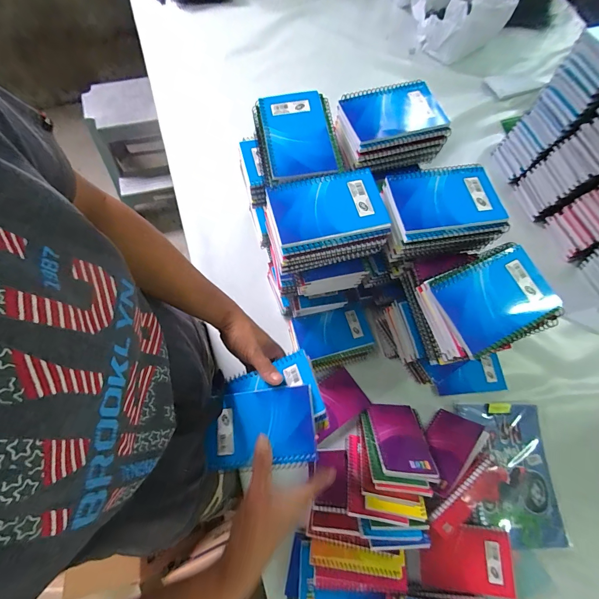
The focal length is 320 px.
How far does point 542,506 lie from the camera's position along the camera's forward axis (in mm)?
519

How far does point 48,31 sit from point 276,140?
1895mm

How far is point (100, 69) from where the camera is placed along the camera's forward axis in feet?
5.359

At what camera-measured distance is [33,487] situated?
0.165 metres

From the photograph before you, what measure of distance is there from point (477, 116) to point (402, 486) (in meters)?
0.871

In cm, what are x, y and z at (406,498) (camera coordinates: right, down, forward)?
(15.0, 27.8, 44.3)

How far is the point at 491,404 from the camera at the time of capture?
1.859 ft

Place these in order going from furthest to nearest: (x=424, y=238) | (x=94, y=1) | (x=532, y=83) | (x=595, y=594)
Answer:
(x=94, y=1)
(x=532, y=83)
(x=595, y=594)
(x=424, y=238)

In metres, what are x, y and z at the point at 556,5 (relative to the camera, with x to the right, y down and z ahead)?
(0.745, -0.850, 0.917)

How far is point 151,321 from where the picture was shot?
12.30 inches

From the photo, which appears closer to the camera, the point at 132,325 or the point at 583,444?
the point at 132,325

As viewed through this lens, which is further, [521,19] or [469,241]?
[521,19]

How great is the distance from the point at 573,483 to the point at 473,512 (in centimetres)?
21.5

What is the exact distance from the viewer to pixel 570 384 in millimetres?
578

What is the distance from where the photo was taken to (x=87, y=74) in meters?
1.621

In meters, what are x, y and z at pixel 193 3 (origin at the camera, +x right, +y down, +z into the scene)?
(-0.297, -0.833, 0.892)

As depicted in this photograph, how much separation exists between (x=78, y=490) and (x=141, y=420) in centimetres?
7.7

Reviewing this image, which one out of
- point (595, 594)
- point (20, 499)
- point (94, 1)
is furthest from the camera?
point (94, 1)

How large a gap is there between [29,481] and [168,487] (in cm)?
19.8

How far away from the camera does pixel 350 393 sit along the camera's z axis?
56.4 centimetres

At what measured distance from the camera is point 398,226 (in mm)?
363

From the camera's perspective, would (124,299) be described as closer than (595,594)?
Yes

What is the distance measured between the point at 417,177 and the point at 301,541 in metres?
0.548
